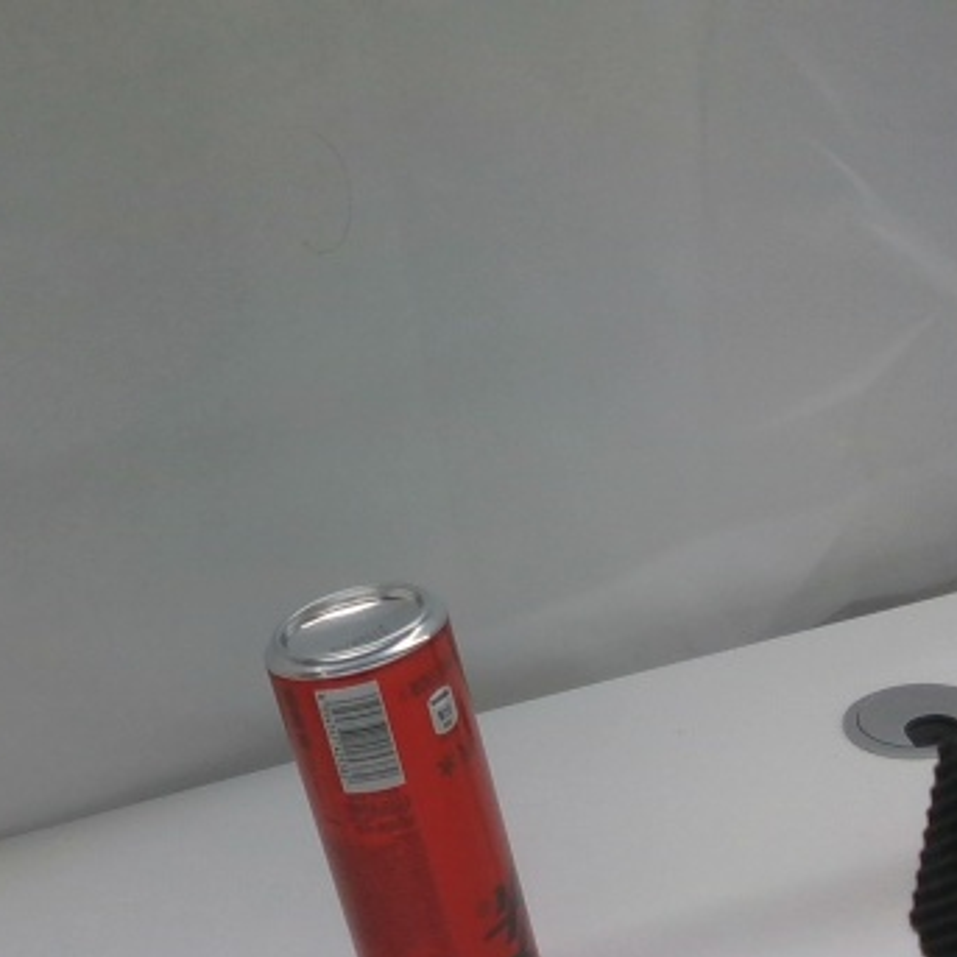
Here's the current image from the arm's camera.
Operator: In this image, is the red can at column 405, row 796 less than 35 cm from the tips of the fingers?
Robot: Yes
